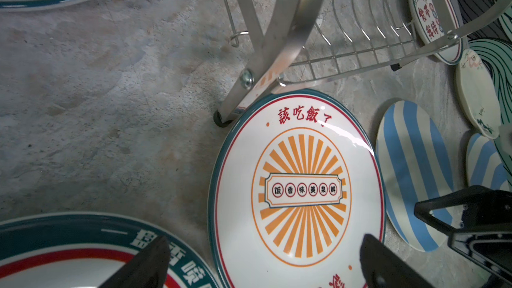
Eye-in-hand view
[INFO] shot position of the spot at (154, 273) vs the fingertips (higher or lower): lower
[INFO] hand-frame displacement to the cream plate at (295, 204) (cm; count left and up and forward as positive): (-3, -6, 8)
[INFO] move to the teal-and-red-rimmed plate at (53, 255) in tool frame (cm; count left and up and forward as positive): (11, -2, 1)
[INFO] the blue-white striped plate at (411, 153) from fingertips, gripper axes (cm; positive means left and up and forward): (-23, -8, 20)
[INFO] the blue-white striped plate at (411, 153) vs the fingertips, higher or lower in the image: higher
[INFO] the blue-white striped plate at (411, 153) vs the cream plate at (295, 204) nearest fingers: cream plate
